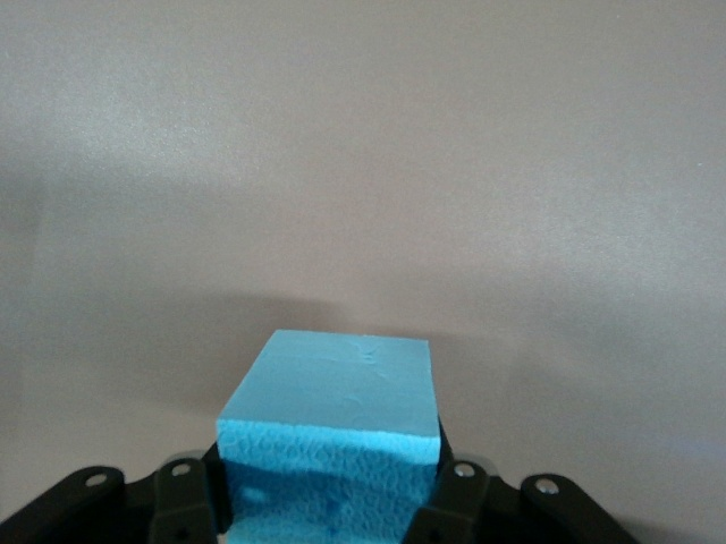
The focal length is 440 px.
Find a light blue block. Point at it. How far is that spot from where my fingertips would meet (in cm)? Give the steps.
Where the fingertips would meet: pixel (338, 442), depth ~ 16.4 cm
Light blue block: pixel (329, 441), depth ~ 11.4 cm
Forward = object depth - fingertip depth = 11.4 - 16.4 = -5.0 cm
Right of the fingertips ~ 0.1 cm
Down from the fingertips ~ -1.9 cm
Distance = sqrt(forward**2 + right**2 + down**2) = sqrt((-5.0)**2 + 0.1**2 + (-1.9)**2) = 5.3 cm
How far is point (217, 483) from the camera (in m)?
0.120
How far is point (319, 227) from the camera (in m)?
0.239
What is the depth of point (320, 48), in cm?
22.7
